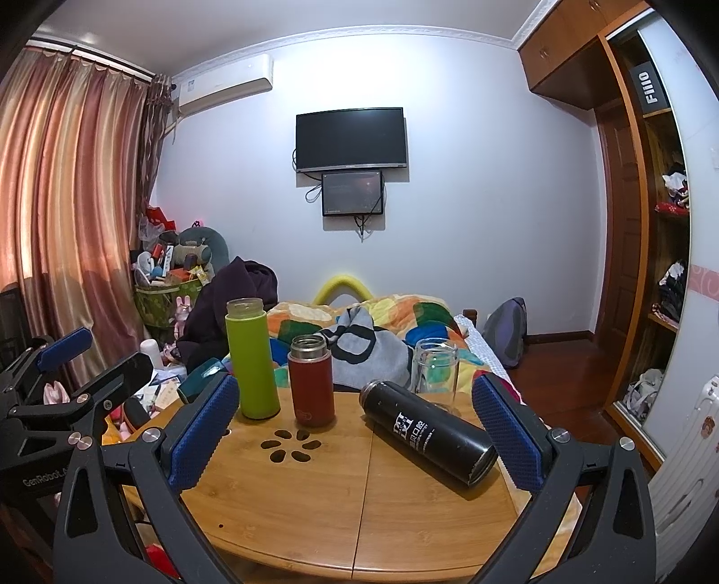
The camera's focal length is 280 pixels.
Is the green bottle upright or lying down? Upright
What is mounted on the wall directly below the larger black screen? A smaller black screen
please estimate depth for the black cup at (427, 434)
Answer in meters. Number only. 0.27
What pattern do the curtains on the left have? Vertical stripes
